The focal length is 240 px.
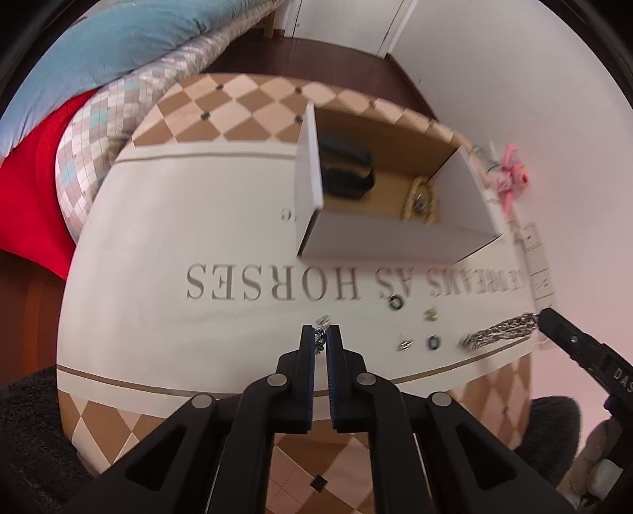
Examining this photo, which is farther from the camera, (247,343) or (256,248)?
(256,248)

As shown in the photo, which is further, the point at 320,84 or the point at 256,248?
the point at 320,84

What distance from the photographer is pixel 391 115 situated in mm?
326

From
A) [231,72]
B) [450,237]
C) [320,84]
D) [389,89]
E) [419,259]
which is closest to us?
[450,237]

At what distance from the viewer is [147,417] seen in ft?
0.41

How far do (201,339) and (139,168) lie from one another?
19.8cm

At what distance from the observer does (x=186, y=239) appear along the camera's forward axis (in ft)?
0.60

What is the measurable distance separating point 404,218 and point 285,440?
0.773ft

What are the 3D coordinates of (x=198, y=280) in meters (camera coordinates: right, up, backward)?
(-0.095, -0.009, -0.176)

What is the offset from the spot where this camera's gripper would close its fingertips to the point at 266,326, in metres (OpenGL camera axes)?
(-0.039, -0.009, -0.047)

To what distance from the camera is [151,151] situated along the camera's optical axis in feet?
0.67

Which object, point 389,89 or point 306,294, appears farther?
point 389,89

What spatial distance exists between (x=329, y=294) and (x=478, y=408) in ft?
0.70

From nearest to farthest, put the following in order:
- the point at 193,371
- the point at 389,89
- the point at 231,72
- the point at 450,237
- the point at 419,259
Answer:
1. the point at 193,371
2. the point at 450,237
3. the point at 419,259
4. the point at 231,72
5. the point at 389,89

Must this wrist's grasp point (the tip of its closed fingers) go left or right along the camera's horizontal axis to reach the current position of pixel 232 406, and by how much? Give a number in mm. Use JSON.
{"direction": "left", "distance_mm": 29}

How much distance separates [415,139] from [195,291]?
0.848 feet

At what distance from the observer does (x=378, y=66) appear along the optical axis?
144.8cm

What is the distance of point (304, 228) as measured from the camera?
170mm

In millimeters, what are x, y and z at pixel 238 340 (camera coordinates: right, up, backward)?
(-59, -54, -168)

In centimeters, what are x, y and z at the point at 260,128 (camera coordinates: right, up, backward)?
(-6.9, 16.6, -24.8)

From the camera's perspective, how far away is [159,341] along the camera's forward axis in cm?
15.1

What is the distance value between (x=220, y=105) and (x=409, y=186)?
10.59 inches

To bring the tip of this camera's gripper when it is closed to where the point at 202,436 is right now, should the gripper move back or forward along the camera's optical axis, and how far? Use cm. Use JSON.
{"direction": "back", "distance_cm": 7.9}

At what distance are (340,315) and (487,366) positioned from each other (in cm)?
19.0

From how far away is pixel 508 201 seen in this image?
0.66 metres

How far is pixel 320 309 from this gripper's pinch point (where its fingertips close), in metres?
0.06

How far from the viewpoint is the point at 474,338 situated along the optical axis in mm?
216
